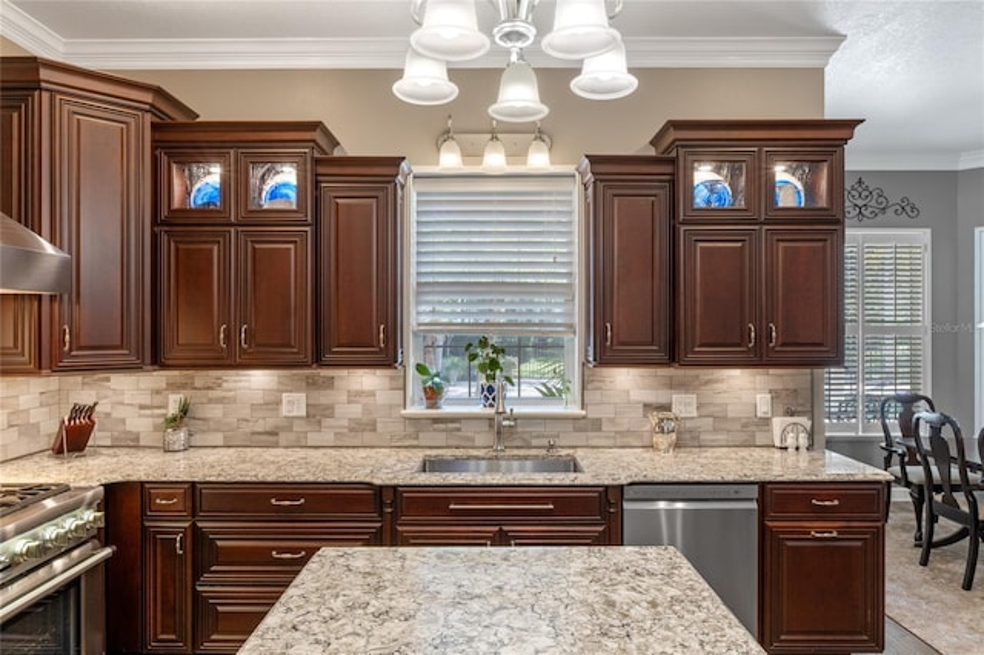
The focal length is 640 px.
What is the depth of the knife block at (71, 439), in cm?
316.2
